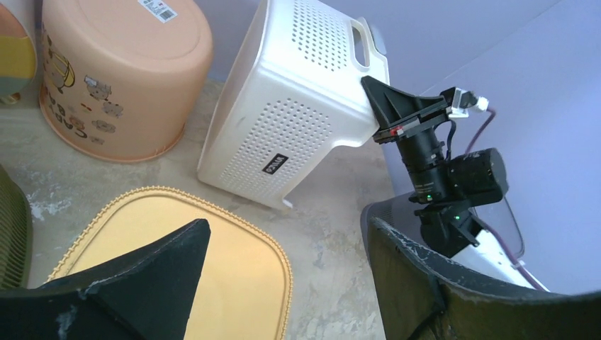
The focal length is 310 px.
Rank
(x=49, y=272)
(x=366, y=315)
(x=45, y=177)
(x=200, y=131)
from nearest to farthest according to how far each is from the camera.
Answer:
(x=49, y=272), (x=45, y=177), (x=200, y=131), (x=366, y=315)

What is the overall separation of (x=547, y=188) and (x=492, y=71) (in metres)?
0.342

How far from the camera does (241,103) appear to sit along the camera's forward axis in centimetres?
41.9

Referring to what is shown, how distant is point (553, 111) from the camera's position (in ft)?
2.345

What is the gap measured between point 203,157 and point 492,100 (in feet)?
2.524

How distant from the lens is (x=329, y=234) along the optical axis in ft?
2.550

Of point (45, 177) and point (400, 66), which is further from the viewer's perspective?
point (400, 66)

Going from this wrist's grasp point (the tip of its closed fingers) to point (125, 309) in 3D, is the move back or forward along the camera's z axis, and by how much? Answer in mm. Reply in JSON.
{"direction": "back", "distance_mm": 73}

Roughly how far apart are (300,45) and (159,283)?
14.69 inches

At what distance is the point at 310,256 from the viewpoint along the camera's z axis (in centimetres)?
71.6

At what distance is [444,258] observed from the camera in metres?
0.094

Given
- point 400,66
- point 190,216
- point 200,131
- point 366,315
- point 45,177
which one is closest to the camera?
point 190,216

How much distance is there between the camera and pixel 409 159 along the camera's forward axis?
443mm

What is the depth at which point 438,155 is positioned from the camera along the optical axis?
1.433 ft

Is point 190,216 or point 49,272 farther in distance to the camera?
point 49,272

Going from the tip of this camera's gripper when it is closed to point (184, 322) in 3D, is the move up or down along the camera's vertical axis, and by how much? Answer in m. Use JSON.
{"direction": "down", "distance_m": 0.033}

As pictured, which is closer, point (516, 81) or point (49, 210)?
point (49, 210)

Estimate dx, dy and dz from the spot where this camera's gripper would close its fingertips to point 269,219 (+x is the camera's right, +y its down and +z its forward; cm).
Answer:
(-7.2, 8.0, 54.6)

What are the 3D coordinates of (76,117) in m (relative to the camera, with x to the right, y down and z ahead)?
(-0.342, -0.083, 0.451)

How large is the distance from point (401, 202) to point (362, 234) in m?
0.142

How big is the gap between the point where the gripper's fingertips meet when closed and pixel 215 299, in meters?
0.173

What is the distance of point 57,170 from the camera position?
0.495 meters

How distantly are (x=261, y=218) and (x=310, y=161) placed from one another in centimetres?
23.1

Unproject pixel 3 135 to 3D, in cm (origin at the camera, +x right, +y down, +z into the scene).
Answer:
(-47.0, -5.9, 47.3)

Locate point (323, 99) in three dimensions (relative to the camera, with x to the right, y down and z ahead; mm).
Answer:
(25, -97, 403)

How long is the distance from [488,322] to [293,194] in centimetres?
70.9

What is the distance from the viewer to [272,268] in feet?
1.051
